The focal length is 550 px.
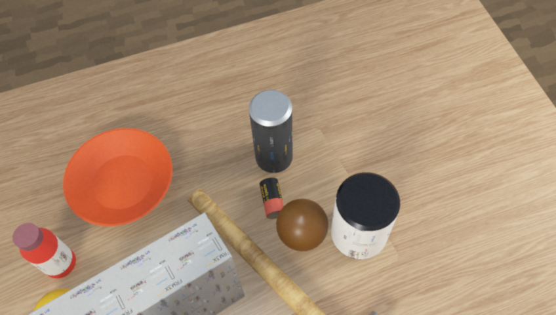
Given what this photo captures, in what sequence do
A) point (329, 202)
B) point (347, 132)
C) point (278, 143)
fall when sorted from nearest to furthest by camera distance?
point (278, 143)
point (329, 202)
point (347, 132)

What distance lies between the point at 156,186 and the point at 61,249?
0.147m

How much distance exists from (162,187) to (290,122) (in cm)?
20.3

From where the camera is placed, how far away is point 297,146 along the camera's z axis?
79.4 centimetres

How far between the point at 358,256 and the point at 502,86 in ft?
1.183

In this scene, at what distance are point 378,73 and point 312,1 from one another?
1326 mm

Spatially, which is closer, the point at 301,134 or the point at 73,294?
the point at 73,294

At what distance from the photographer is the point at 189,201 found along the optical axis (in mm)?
738

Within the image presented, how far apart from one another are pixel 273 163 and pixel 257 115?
103 mm

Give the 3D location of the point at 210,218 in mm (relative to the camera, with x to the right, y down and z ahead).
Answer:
(-88, 80, 721)

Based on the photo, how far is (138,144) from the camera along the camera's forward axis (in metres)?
0.788

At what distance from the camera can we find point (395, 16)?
908 mm

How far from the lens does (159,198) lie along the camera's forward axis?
2.411ft

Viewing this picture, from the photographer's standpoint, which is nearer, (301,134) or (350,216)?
(350,216)

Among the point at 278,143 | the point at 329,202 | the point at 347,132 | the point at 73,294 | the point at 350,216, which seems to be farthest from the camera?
the point at 347,132

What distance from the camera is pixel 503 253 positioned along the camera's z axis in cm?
71.2

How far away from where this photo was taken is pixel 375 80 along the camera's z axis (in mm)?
848

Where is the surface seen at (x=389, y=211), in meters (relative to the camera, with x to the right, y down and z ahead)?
(0.126, 0.061, 0.624)

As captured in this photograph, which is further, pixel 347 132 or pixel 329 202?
pixel 347 132

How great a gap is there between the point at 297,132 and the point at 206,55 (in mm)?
203

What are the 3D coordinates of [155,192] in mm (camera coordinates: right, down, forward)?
(-168, 48, 754)

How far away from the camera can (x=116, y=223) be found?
71.9cm

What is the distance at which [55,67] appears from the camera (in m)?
1.983
